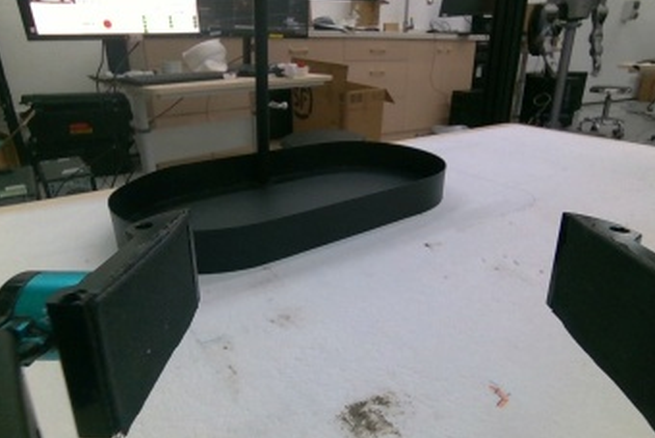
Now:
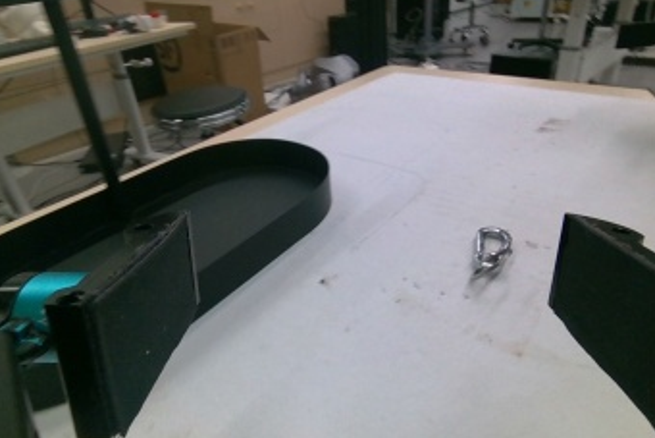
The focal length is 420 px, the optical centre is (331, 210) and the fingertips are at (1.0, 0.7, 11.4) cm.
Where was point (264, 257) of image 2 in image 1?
[378, 219]
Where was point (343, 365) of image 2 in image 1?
[439, 297]
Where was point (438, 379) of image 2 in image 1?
[528, 322]
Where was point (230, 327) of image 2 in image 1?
[341, 257]
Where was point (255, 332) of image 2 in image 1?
[362, 264]
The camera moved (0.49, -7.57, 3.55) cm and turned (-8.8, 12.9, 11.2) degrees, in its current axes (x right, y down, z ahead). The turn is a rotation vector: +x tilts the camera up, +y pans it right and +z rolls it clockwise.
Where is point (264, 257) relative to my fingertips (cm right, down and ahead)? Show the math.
In image 1: (378, 219)
Lens distortion: small
Corrected for the turn = (378, 219) rotated by (8.8, -12.9, -11.2) degrees = (278, 154)
Shift in y = 154 - 257 = -103 px
Pixels from centre = 154 - 210 = -56 px
Depth = (focal length × move down - pixels from centre × move ahead) / shift = (420 × (-7.57) - (-56) × 3.55) / (-103) = (-3179.4 - (-198.8)) / (-103) = -2980.6 / (-103) = 28.9 cm
Right of the camera = (x - centre x) × depth / focal length = (264 - 331) × 28.9 / 420 = -4.6 cm
Down from the camera = (y - centre y) × depth / focal length = (257 - 210) × 28.9 / 420 = 3.2 cm
Offset = (right, down, depth) - fingertips = (-4.6, 3.2, 28.9) - (1.0, 0.7, 11.4) = (-5.6, 2.5, 17.5) cm
Between the fingers? no
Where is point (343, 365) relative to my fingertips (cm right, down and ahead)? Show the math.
In image 1: (439, 297)
Lens distortion: small
Corrected for the turn = (439, 297) rotated by (8.8, -12.9, -11.2) degrees = (349, 217)
Shift in y = 217 - 365 = -148 px
Pixels from centre = 217 - 210 = 7 px
Depth = (focal length × move down - pixels from centre × move ahead) / shift = (420 × (-7.57) - 7 × 3.55) / (-148) = (-3179.4 - 24.85) / (-148) = -3204.25 / (-148) = 21.7 cm
Right of the camera = (x - centre x) × depth / focal length = (343 - 331) × 21.7 / 420 = 0.6 cm
Down from the camera = (y - centre y) × depth / focal length = (365 - 210) × 21.7 / 420 = 8.0 cm
Offset = (right, down, depth) - fingertips = (0.6, 8.0, 21.7) - (1.0, 0.7, 11.4) = (-0.4, 7.3, 10.3) cm
Between the fingers? no
